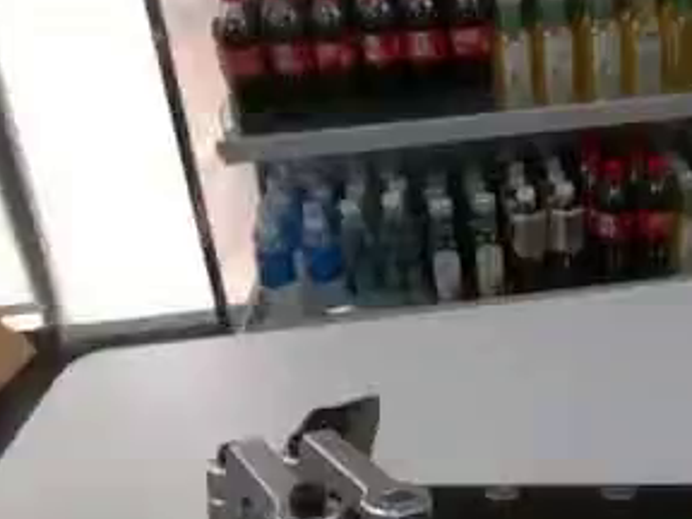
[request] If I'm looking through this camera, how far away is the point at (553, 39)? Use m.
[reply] 1.21
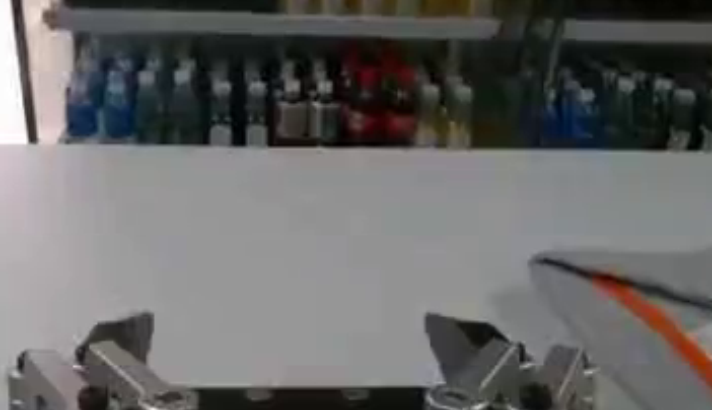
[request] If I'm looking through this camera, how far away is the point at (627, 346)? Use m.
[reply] 0.39
